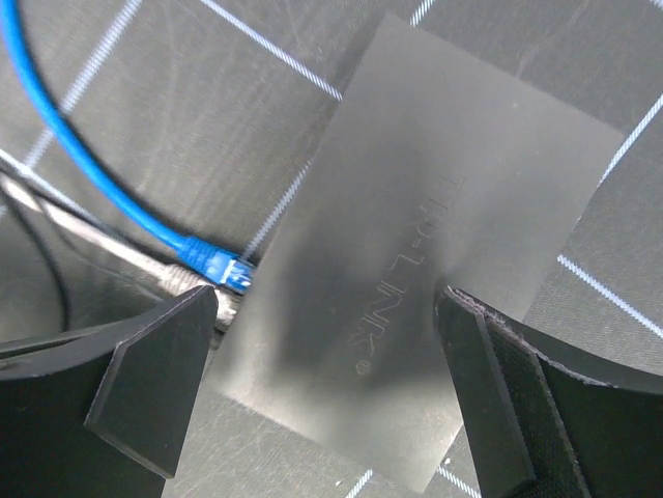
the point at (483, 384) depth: 4.3 in
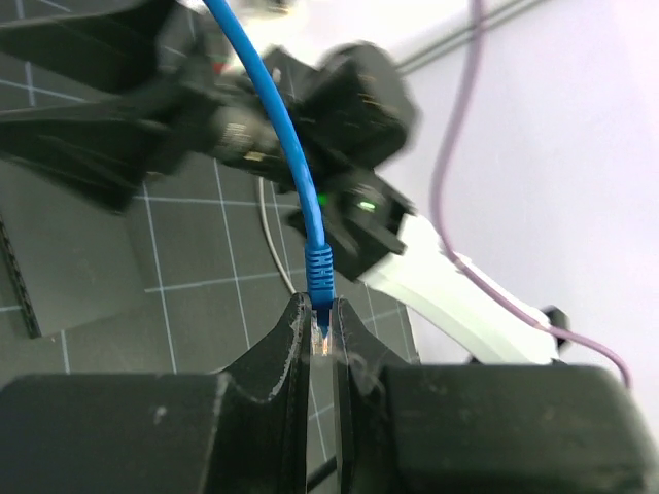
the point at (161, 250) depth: 18.5 in
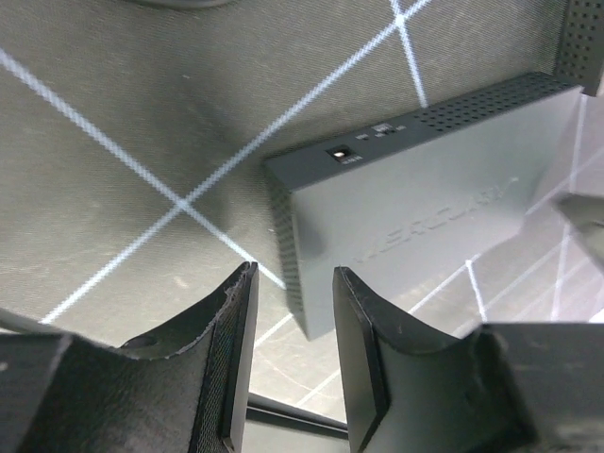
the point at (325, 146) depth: 5.9 in
